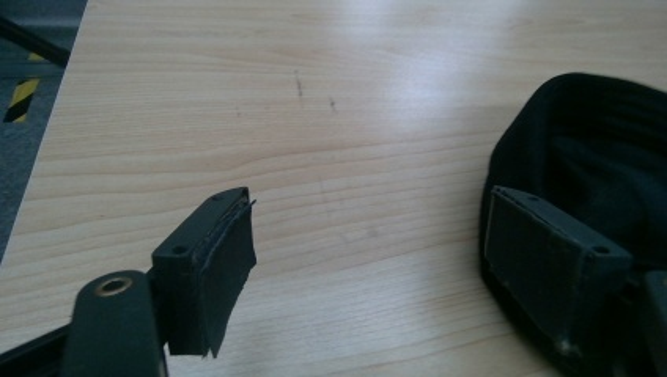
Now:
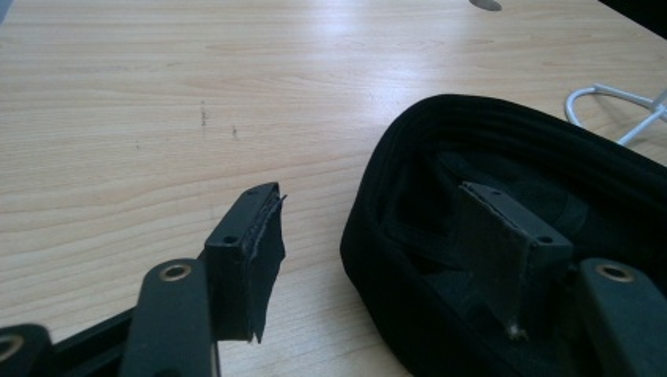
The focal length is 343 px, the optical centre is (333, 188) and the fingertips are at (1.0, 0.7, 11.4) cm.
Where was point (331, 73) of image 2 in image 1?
[420, 48]
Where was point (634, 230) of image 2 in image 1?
out of view
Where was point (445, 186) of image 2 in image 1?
[574, 172]
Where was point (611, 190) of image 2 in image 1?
out of view
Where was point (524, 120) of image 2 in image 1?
[655, 105]
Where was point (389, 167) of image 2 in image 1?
[531, 149]
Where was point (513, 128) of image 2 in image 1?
[640, 113]
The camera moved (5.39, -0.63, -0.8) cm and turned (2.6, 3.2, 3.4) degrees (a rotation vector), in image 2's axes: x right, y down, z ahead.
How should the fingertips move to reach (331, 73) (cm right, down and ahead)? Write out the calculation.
Same point in image 1: (420, 48)
Lens distortion: small
Corrected for the turn = (420, 48) rotated by (-2.6, -3.2, -3.4) degrees = (391, 63)
Parallax in x = 391 - 331 = 60 px
Pixels from centre = 391 - 333 = 58 px
Depth = (focal length · move right - pixels from centre · move ahead) / parallax = (343 · 5.39 - 58 · (-0.8)) / 60 = (1848.77 - (-46.4)) / 60 = 1895.17 / 60 = 31.6 cm
Right of the camera ≈ -0.2 cm
Down from the camera ≈ -10.8 cm
Offset = (right, down, depth) - fingertips = (-0.2, -10.8, 31.6) - (1.0, 0.7, 11.4) = (-1.2, -11.5, 20.2) cm
Between the fingers? no
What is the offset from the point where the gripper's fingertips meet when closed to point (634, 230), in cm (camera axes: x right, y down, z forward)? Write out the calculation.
Same point in image 1: out of view, so can't triangulate
Estimated depth ≈ 21.3 cm
Right of the camera ≈ 18.9 cm
Down from the camera ≈ 2.6 cm
Offset = (right, down, depth) - fingertips = (18.9, 2.6, 21.3) - (1.0, 0.7, 11.4) = (17.9, 1.9, 9.9) cm
Between the fingers? no
